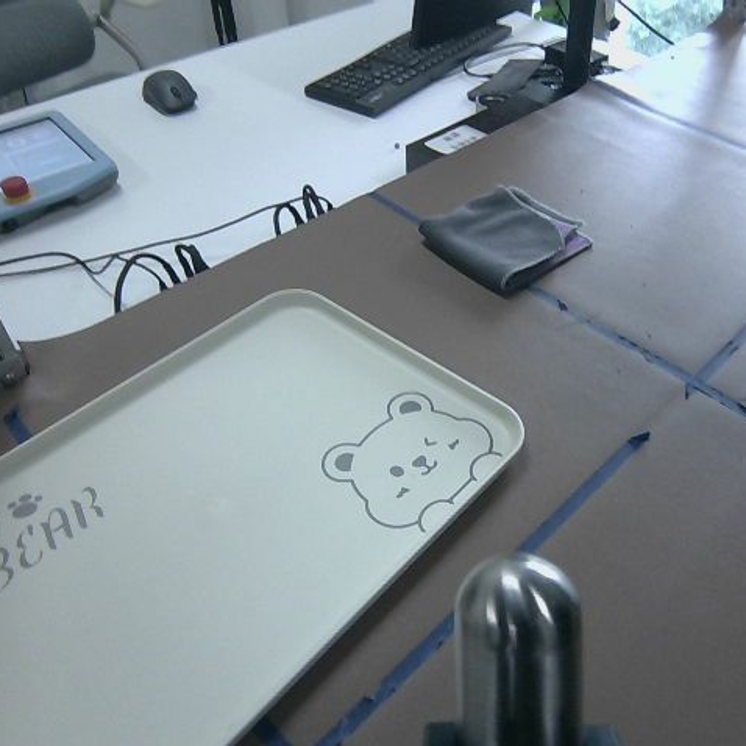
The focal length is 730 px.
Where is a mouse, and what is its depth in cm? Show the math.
Pixel: (167, 92)
Opposite edges: (154, 107), (183, 78)
Span in the image = √((183 − 154)² + (107 − 78)²) = 41 px
Physical span ≈ 6.4 cm
Distance from the camera = focal length × physical span ÷ span in the image = 730 × 6.4 ÷ 41 = 114.0 cm
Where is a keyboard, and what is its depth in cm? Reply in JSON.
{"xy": [394, 71], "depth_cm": 121.5}
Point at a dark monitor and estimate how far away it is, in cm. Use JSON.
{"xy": [428, 30], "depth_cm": 97.4}
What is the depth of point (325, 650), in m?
0.41
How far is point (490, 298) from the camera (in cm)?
65.5
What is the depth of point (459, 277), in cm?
67.6
